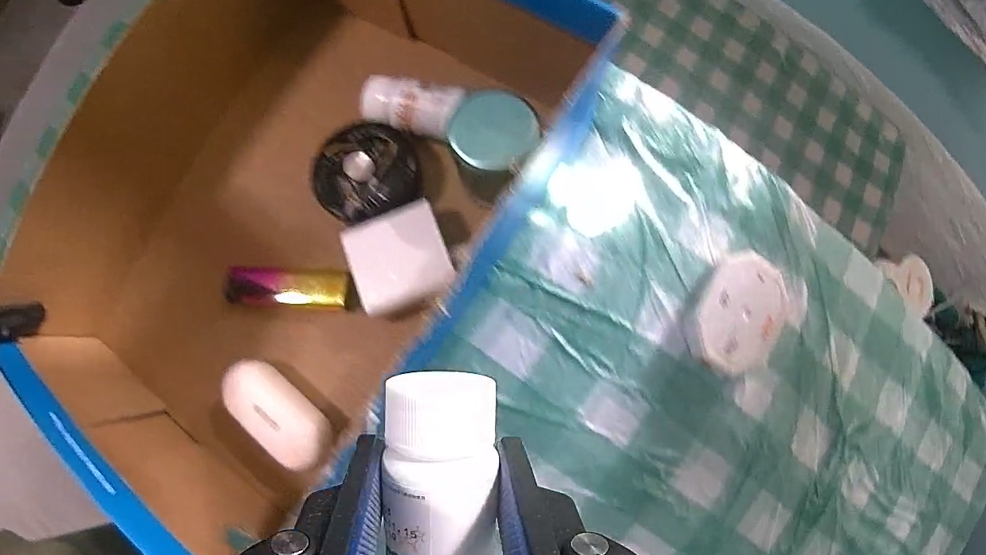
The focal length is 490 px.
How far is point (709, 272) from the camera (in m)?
0.252
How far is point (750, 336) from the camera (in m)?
0.228
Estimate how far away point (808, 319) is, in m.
0.239
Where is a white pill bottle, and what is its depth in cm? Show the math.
Position in the image: (438, 489)
Opposite edges: (382, 482), (495, 482)
Apparent size = 495 − 382 = 113 px
Actual size ≈ 2.5 cm
Distance = focal length × actual size / apparent size = 490 × 2.5 / 113 = 10.8 cm
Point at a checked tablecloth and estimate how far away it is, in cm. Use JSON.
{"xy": [736, 450], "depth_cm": 24.5}
